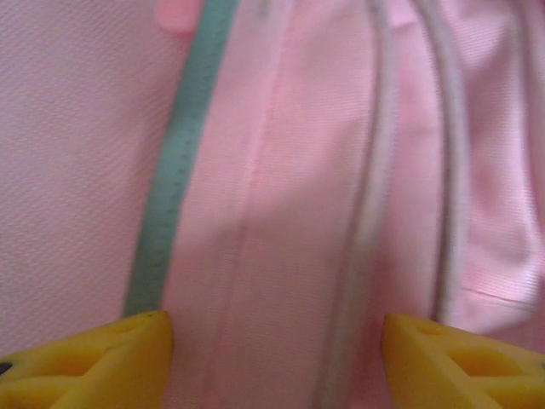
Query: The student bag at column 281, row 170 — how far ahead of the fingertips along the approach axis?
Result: That'd be 0.020 m.
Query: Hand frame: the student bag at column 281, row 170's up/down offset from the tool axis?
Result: Move 0.039 m up.
